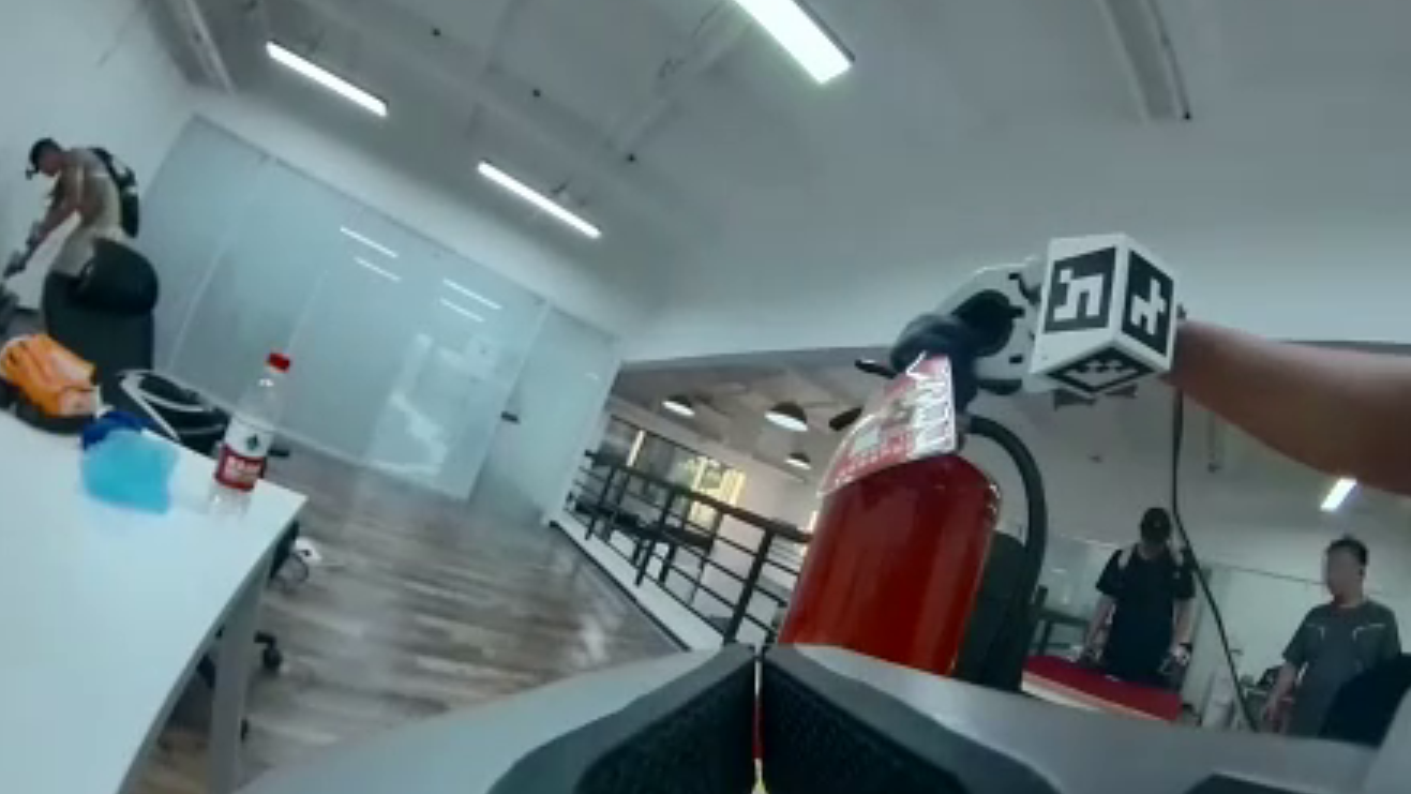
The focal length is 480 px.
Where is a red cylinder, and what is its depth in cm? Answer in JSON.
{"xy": [898, 551], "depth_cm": 30.5}
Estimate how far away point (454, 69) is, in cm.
347.3
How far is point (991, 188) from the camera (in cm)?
257.5
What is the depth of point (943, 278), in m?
2.632
